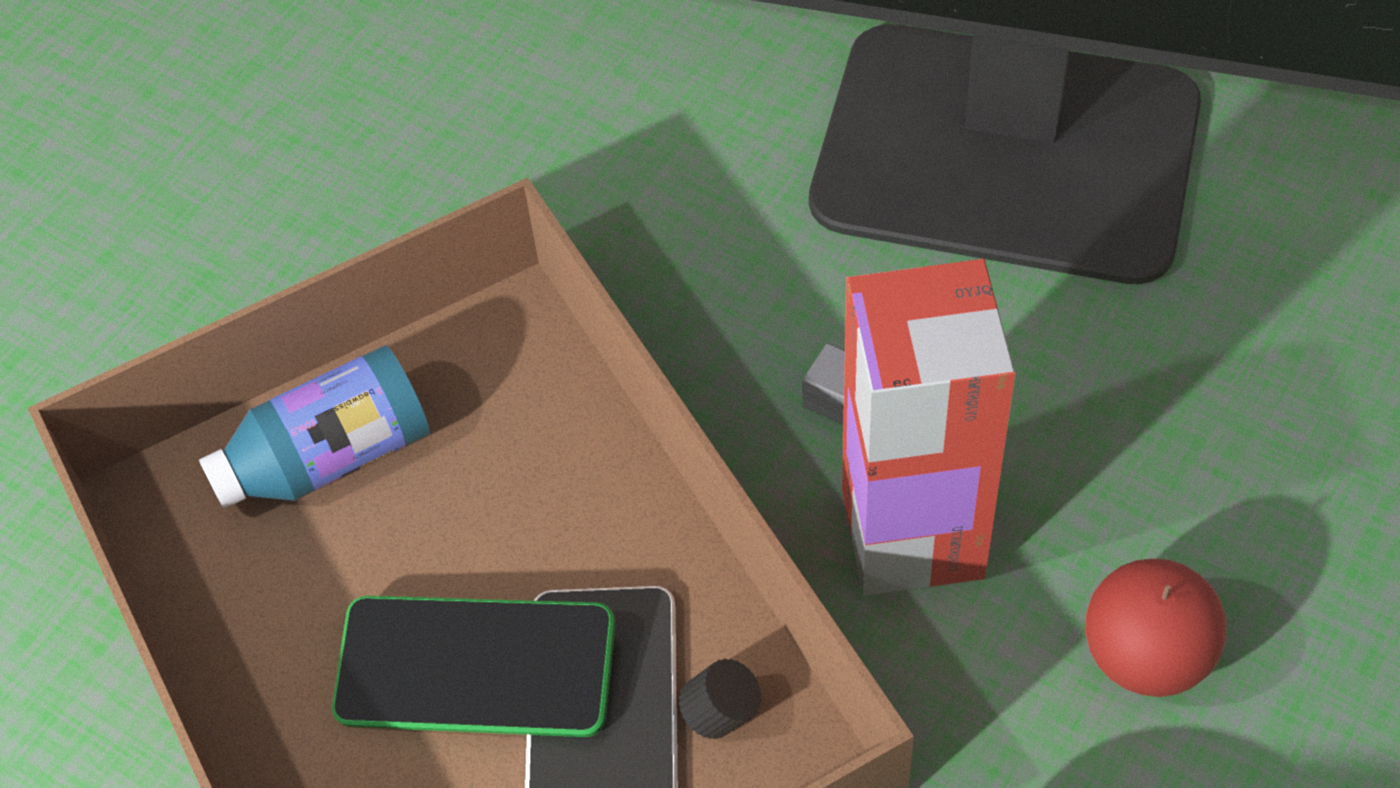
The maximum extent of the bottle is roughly 0.12 meters.
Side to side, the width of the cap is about 0.04 meters.
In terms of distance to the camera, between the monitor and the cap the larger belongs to the monitor.
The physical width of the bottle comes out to 0.06 meters.
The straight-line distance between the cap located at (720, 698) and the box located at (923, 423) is 0.18 meters.
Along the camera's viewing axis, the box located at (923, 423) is 0.92 meters out.
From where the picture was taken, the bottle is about 1.06 meters away.
